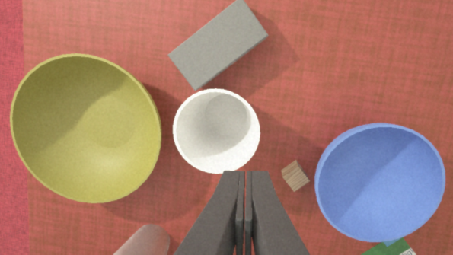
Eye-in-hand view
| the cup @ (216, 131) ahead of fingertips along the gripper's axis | 25.0 cm |
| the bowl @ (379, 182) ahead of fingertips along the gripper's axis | 24.4 cm |
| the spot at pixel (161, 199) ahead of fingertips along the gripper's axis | 25.5 cm |
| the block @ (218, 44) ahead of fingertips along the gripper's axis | 21.3 cm |
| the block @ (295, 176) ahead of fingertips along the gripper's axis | 22.6 cm |
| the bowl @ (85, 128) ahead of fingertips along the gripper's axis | 25.3 cm |
